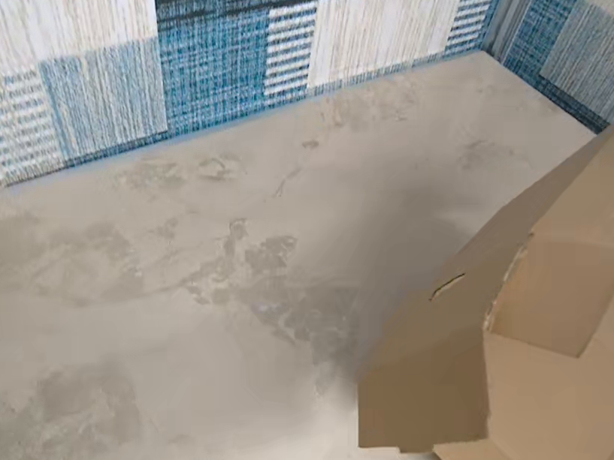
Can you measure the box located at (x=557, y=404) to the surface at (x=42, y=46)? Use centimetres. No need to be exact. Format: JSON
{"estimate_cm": 56}
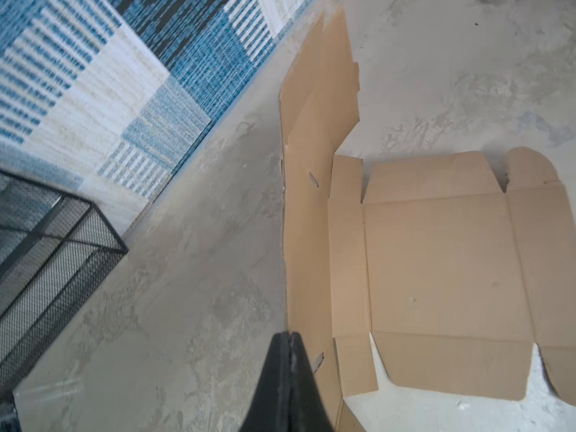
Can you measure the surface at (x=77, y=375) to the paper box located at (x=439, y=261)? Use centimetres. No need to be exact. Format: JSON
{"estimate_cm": 57}
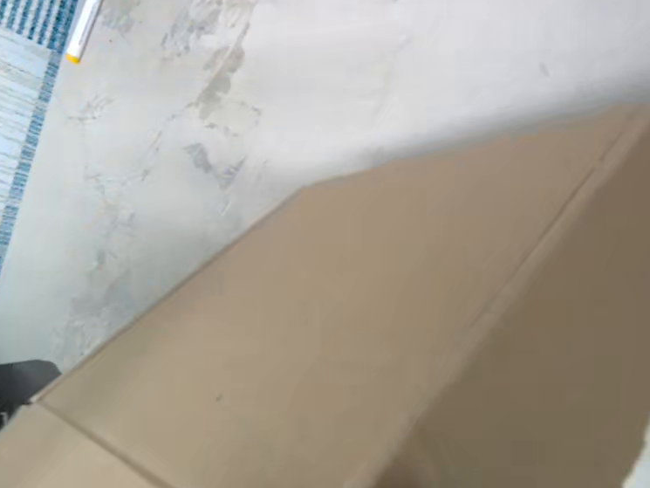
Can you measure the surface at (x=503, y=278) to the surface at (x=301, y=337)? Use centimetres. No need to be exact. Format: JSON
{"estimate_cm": 5}
